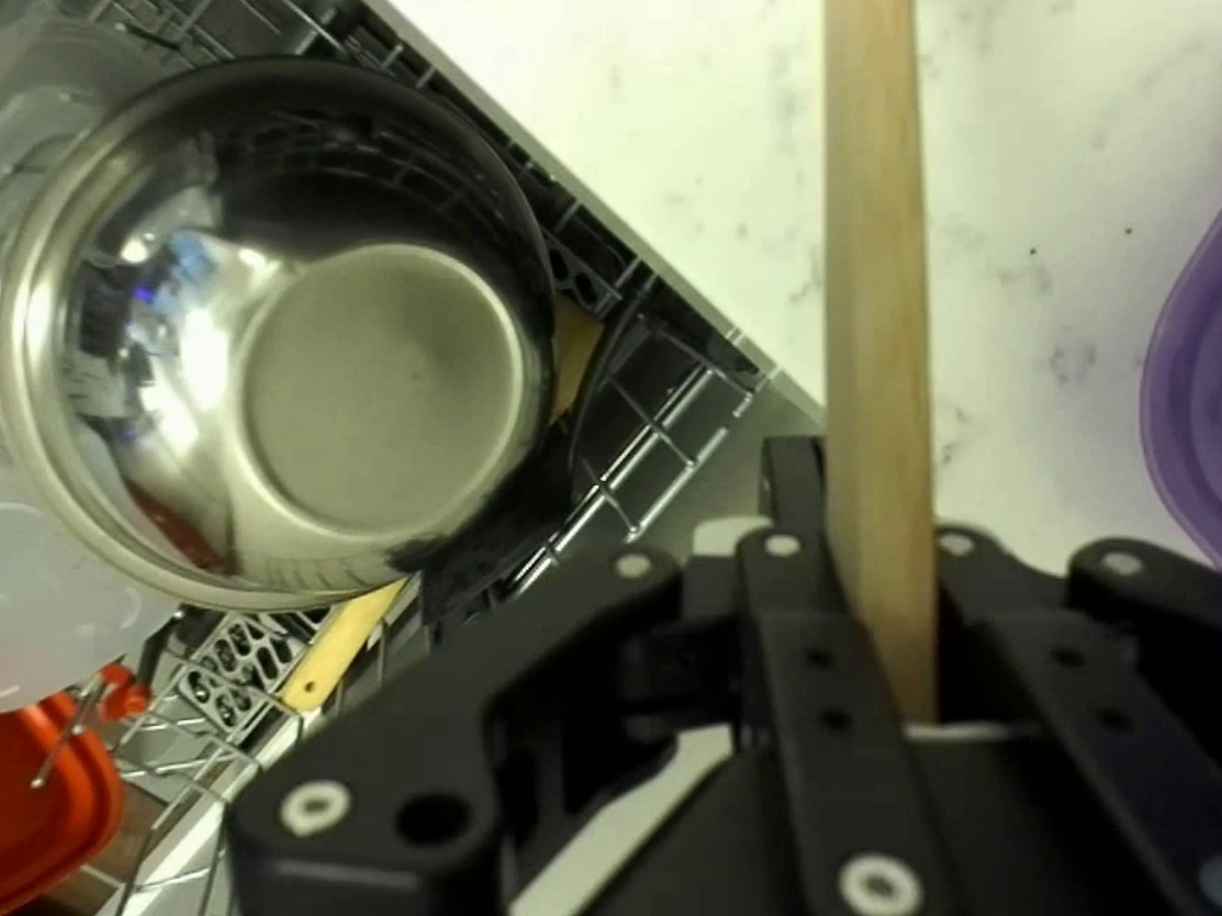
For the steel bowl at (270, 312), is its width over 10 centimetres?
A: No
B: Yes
B
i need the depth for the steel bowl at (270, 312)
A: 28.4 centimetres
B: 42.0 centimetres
B
